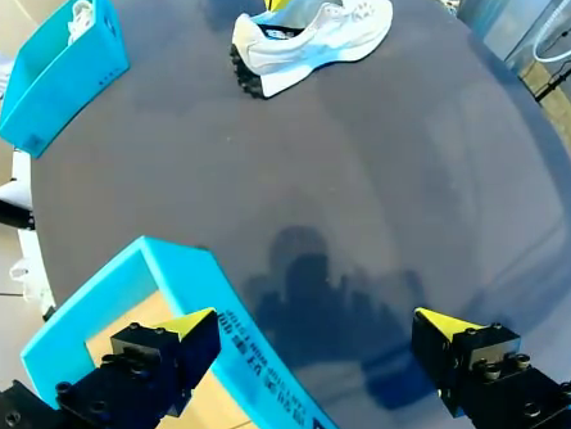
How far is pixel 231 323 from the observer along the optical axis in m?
0.249

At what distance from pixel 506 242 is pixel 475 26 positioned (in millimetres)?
733

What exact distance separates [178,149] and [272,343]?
11.42 inches

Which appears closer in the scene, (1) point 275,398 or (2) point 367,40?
(1) point 275,398

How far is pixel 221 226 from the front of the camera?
33.7cm

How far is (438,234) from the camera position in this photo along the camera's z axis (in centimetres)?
30.8

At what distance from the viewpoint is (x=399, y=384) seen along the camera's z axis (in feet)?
0.898

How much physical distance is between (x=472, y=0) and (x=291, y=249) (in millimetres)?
910

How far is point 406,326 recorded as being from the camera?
0.289m

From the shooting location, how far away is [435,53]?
1.198 feet

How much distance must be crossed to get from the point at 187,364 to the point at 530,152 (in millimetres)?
531

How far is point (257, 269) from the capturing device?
1.056 feet

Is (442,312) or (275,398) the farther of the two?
(442,312)

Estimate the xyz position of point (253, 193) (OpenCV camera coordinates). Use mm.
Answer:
(-41, -26, 341)

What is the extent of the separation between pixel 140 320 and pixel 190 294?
0.182m

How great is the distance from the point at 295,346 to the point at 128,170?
13.65 inches

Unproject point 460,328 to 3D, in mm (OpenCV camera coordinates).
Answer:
(64, 43, 80)

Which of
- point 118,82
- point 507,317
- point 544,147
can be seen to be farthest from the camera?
point 118,82

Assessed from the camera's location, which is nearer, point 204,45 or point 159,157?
point 159,157

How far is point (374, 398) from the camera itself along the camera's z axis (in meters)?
0.273

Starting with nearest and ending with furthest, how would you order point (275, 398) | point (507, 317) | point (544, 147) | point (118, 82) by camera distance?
point (275, 398)
point (507, 317)
point (544, 147)
point (118, 82)

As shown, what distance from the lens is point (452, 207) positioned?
0.312 m

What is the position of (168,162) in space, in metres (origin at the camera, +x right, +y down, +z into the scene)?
(-0.170, -0.074, 0.363)
